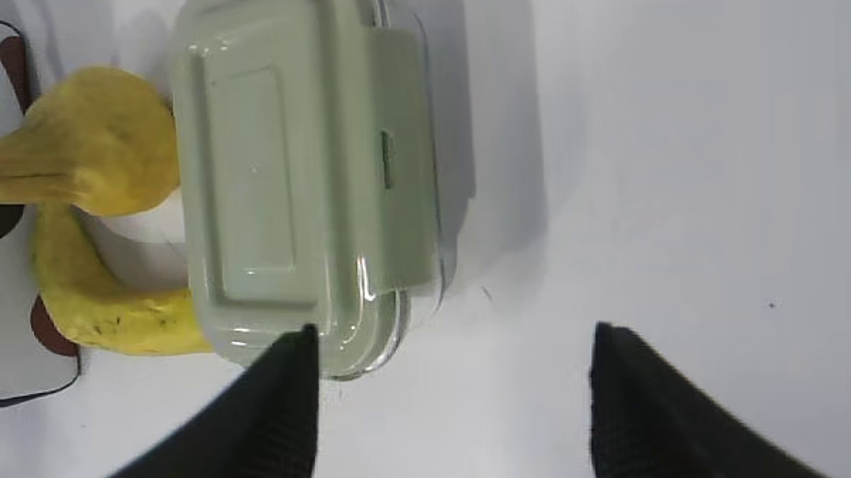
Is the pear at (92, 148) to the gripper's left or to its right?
left
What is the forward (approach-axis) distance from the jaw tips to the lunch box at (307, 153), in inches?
roughly 4.7 inches
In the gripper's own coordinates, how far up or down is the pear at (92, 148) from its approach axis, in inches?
1.0 inches down
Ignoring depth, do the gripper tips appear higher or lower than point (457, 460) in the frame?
higher
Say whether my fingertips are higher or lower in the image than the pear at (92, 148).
lower
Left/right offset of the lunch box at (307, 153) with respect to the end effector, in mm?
45 millimetres left
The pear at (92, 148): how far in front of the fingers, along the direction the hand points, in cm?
roughly 21.0 centimetres
